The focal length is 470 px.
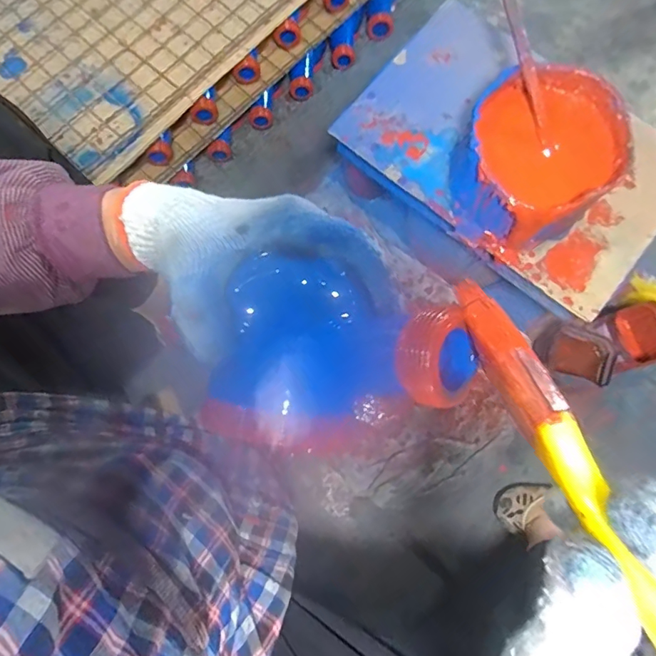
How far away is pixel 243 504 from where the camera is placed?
0.470 meters

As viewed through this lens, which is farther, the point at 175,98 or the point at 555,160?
the point at 175,98

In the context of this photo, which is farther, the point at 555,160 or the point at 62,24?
the point at 62,24

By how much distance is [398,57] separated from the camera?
58.4 cm

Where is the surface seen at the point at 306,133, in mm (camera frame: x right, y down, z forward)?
(-38, -349, 847)

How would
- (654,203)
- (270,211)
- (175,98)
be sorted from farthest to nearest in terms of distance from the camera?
(175,98)
(654,203)
(270,211)

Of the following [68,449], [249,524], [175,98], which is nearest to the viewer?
[68,449]

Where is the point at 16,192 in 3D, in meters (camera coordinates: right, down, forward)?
(-0.175, -0.076, 0.265)

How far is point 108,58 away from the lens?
648mm

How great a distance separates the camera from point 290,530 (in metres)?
0.457

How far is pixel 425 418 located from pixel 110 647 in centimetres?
55.4

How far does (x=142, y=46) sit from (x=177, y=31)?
2.04 inches

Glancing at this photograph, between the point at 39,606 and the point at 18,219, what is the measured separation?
197 mm

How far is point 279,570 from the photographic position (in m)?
0.415

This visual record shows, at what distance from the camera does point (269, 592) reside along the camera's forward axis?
15.47 inches

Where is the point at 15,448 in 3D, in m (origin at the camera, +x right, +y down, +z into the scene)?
(-0.244, 0.094, 0.368)

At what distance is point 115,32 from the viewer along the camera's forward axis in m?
0.658

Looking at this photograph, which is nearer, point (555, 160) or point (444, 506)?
point (555, 160)

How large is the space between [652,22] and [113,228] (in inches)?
42.17

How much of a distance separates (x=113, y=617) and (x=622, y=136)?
22.79 inches

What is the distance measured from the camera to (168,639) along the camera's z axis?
243 millimetres

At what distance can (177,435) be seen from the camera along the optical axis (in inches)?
17.99

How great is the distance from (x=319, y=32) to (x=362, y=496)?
2.436 ft
